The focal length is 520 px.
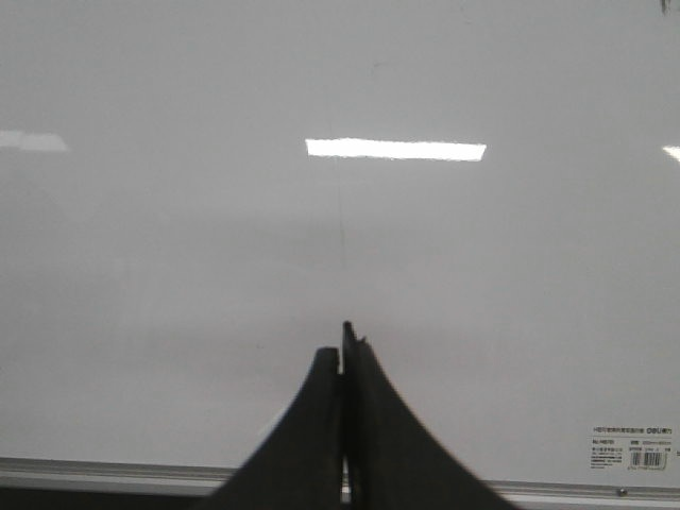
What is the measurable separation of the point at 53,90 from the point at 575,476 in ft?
1.30

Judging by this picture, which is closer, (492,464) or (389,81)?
(389,81)

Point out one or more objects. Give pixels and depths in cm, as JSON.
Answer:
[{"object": "label", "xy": [632, 452], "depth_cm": 33.0}]

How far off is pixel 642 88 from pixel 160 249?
0.959 ft

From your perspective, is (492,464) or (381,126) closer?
(381,126)

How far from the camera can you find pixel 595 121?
0.984 feet

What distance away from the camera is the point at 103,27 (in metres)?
0.30

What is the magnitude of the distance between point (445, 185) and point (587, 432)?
17.9cm

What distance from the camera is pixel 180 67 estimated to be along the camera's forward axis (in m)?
0.30

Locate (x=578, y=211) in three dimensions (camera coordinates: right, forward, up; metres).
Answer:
(0.141, 0.308, 0.018)

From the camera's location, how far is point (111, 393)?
331 millimetres

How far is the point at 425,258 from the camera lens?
31.2 cm

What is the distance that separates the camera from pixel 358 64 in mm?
299

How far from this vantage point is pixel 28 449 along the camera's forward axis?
343 mm

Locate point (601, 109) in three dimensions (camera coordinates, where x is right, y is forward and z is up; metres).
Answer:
(0.150, 0.299, 0.075)

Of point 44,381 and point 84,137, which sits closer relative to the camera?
point 84,137

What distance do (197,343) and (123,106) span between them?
0.15m

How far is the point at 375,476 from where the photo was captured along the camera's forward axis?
0.220ft
